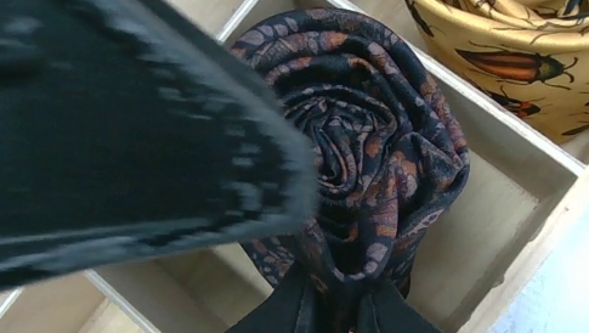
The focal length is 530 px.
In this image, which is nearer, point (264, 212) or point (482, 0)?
point (264, 212)

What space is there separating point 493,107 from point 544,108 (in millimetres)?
22

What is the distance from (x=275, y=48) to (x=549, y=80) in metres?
0.074

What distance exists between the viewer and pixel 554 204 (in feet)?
0.453

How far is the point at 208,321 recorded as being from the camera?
0.185 metres

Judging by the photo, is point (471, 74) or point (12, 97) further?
point (471, 74)

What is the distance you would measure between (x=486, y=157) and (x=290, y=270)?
0.089 metres

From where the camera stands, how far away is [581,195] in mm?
130

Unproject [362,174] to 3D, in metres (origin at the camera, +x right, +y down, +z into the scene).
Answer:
(0.017, 0.002, 0.129)

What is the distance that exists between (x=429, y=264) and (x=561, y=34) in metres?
0.089

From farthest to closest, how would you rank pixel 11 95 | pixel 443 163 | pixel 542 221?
pixel 542 221
pixel 443 163
pixel 11 95

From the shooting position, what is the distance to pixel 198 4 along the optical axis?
0.223 metres

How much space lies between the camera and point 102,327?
0.205 m

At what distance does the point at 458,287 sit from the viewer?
0.576 ft

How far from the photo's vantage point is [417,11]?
145 millimetres

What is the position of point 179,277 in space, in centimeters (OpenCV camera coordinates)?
(-4.3, 4.2, 20.0)

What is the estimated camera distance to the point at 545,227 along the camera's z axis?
13.1 cm

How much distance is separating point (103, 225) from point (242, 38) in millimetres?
90

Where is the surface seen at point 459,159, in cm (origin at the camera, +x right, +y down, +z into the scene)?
(3.9, -0.2, 12.0)

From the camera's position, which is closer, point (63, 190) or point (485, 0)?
point (63, 190)

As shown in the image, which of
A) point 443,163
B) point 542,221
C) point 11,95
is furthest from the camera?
point 542,221

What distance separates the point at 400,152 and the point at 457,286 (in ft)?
0.253

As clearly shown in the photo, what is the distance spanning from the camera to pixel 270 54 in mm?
141
